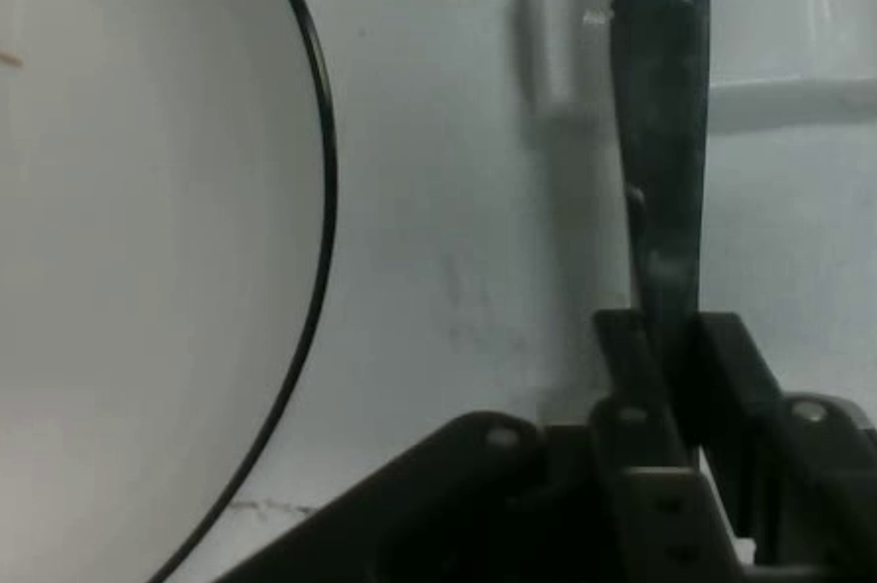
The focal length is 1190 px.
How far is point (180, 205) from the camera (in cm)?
22.9
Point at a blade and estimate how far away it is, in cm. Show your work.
Location: (659, 32)
Opposite edges: (613, 22), (708, 22)
Apparent size = 708 - 613 = 95 px
Real size ~ 1.4 cm
Depth = focal length * real size / apparent size = 1190 * 1.4 / 95 = 17.5 cm
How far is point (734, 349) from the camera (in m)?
0.163
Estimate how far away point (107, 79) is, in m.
0.232
